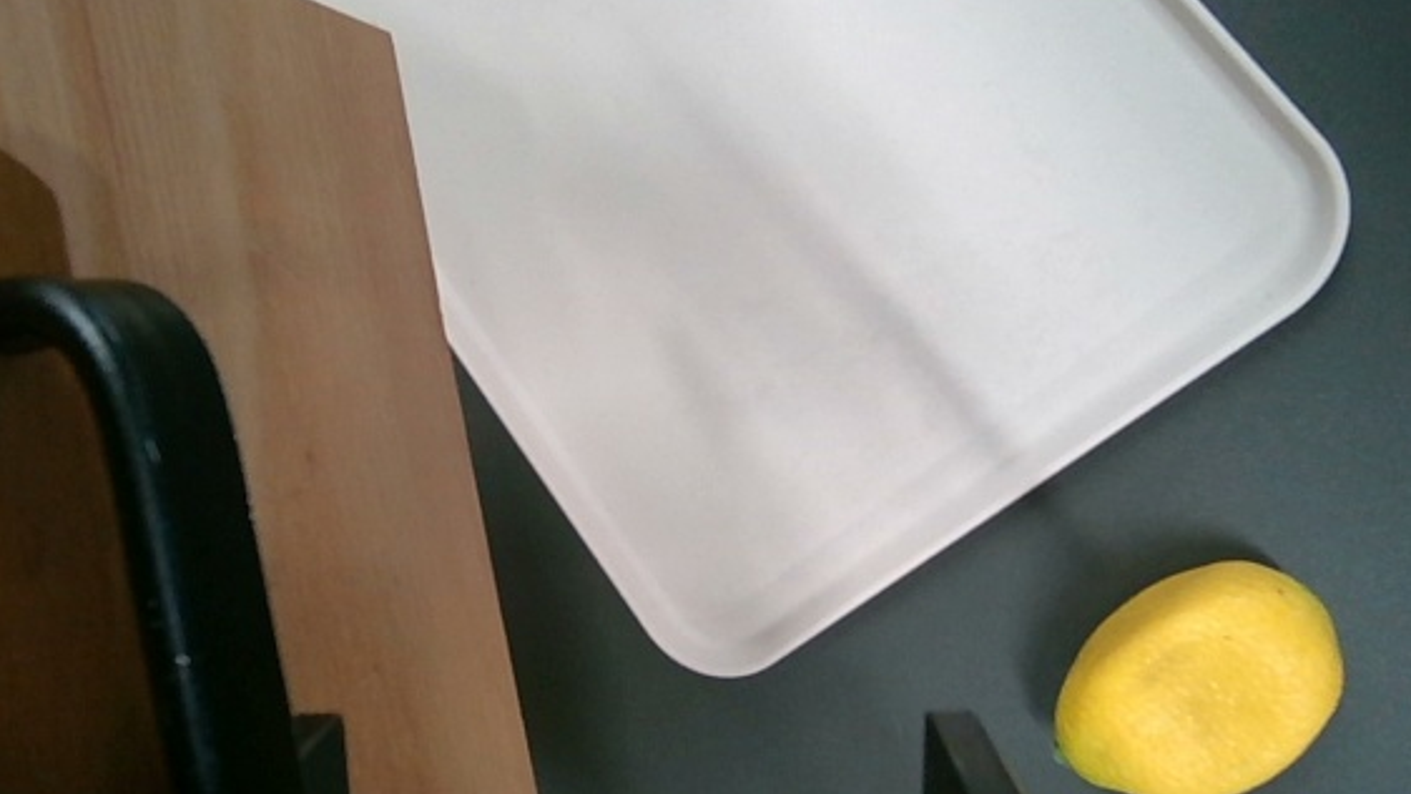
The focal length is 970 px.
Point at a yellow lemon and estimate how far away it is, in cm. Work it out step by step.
Pixel: (1206, 684)
Edges: (1105, 785), (1304, 586)
Size in pixels = sqrt((1304 - 1105)^2 + (785 - 586)^2) = 281 px
True size: about 7.9 cm
Depth = focal length * true size / size in pixels = 970 * 7.9 / 281 = 27.3 cm
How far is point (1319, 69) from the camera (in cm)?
27.6
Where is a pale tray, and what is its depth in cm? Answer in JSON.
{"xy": [854, 179], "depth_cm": 32.6}
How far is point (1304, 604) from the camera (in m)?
0.264
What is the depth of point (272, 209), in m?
0.183
